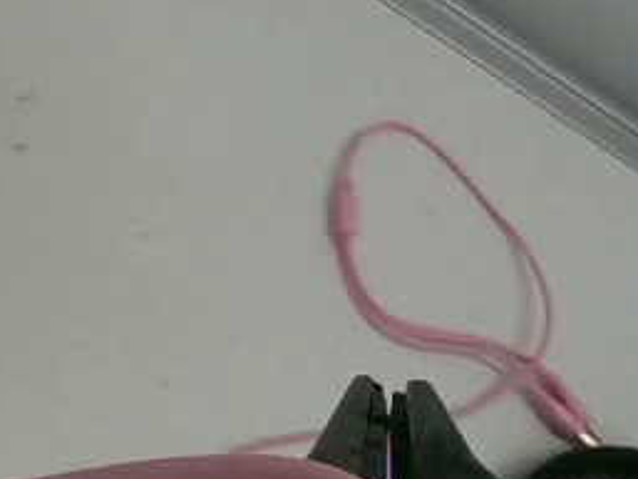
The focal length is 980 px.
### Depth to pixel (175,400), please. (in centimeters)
45.6 cm

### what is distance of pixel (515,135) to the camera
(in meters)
0.600 m

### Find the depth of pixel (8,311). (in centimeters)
44.3 cm

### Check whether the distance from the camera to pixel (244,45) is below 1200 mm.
yes

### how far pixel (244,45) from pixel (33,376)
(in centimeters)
21.5 cm

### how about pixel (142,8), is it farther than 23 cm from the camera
yes

